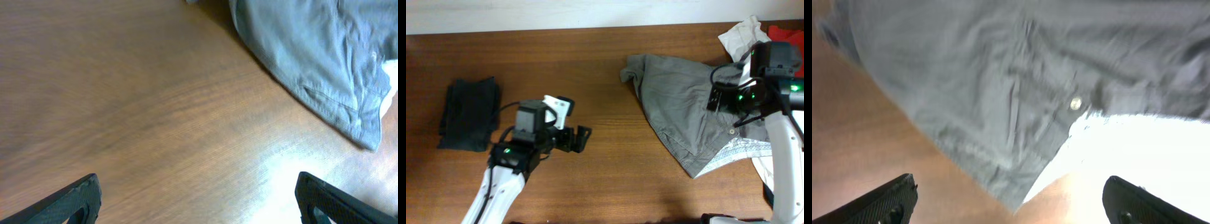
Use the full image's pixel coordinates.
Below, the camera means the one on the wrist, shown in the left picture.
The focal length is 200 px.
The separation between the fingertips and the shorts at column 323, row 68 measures 395 mm.
